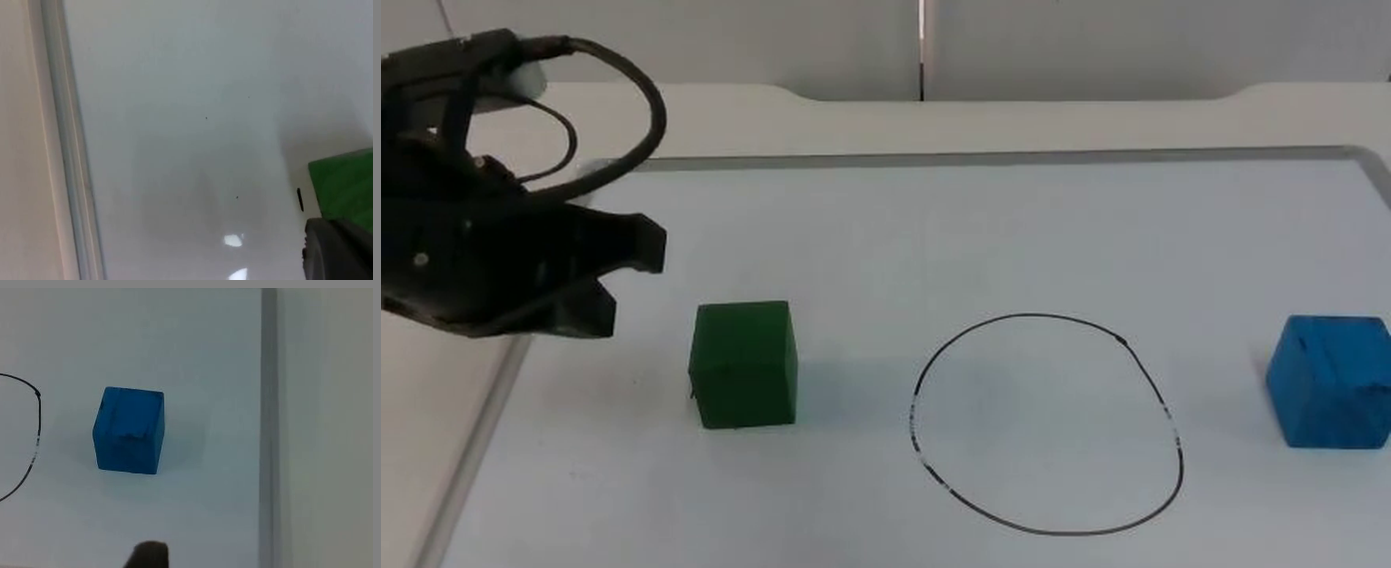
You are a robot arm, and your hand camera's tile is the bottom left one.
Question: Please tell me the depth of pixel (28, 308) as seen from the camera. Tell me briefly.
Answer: The camera is 61 cm from pixel (28, 308).

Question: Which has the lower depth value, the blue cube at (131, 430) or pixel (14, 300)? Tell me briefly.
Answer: It's the blue cube at (131, 430).

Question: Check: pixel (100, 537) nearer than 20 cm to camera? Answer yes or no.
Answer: No

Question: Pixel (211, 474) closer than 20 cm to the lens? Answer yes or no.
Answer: No

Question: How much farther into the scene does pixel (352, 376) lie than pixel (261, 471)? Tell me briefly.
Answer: Just about 8 cm.

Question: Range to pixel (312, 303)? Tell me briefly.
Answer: Estimated at 62 cm.

